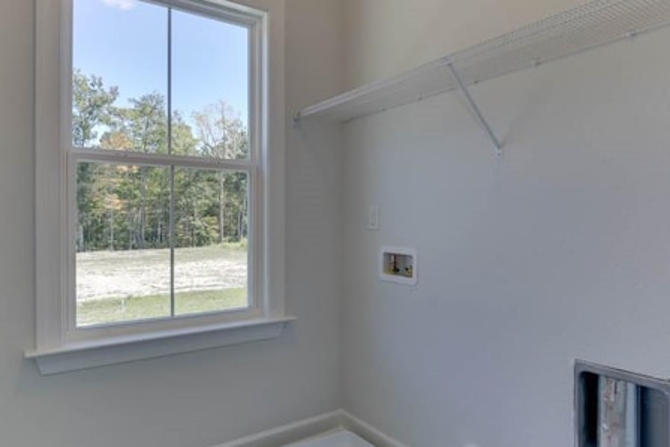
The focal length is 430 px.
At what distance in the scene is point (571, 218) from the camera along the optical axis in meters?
1.41

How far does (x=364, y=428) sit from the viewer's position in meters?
2.20

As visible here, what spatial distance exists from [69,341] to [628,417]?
6.45 feet

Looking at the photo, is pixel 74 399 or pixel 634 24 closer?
pixel 634 24

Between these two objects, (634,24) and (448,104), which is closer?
(634,24)

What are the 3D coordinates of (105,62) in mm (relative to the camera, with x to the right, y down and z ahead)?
(-949, -662, 1771)

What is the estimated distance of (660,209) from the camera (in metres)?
1.22

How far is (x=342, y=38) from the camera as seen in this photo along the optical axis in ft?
7.85

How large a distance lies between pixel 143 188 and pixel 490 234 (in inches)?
57.1

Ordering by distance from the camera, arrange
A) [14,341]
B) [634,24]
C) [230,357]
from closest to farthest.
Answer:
1. [634,24]
2. [14,341]
3. [230,357]

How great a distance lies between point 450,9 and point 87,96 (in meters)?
1.53

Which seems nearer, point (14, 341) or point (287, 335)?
point (14, 341)

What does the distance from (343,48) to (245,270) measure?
1313mm

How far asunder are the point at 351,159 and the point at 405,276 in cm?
71

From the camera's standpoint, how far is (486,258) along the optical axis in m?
1.66

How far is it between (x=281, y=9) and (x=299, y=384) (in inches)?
75.2

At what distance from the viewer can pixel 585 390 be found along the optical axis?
4.52 ft

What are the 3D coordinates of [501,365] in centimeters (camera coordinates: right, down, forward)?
(62, 53, 160)

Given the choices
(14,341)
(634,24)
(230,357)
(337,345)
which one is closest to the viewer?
(634,24)

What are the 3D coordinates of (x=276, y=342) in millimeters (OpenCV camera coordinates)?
(-299, 610, 2140)

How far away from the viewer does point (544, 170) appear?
1.48 meters

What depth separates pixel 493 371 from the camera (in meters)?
1.62

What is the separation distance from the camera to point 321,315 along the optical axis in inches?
90.8
